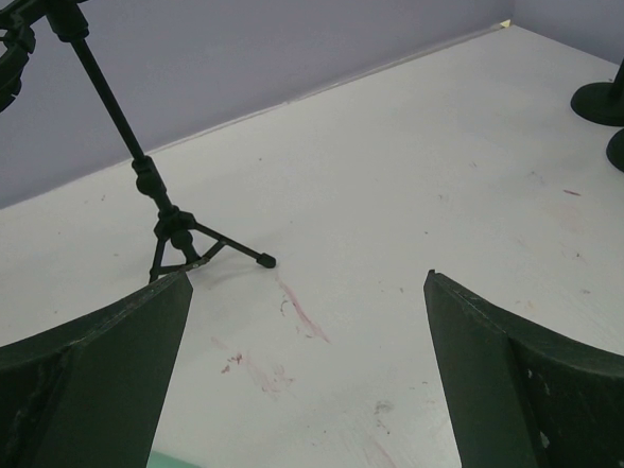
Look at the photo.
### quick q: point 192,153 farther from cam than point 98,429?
Yep.

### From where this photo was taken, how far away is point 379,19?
Approximately 758 mm.

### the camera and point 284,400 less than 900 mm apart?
Yep.

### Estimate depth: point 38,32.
Approximately 543 mm.

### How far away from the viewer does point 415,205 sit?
Approximately 536 mm.

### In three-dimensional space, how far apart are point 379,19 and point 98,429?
Approximately 817 mm.

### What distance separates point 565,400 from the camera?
Approximately 64 mm.

